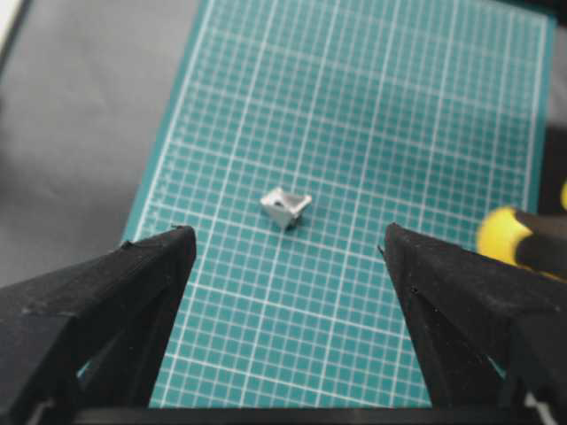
Q1. Could you check if pixel (356, 394) is closer to the camera than 58 cm? Return a boolean.
A1. True

Q2. what is distance of pixel (60, 342) to the camera
Tell me briefly.
A2. 8.0 cm.

Q3. Is it pixel (206, 53) or pixel (445, 309) that's farther from the camera? Tell me briefly.
A3. Pixel (206, 53) is farther.

Q4. What is the distance between the camera and pixel (219, 77)? Tell me briefly.
A4. Looks like 42.9 cm.

Q5. Give me the depth of pixel (18, 139). Tell me briefly.
A5. Close to 40.8 cm.

Q6. the depth at pixel (406, 196)? Tell me briefly.
A6. The depth is 42.5 cm.

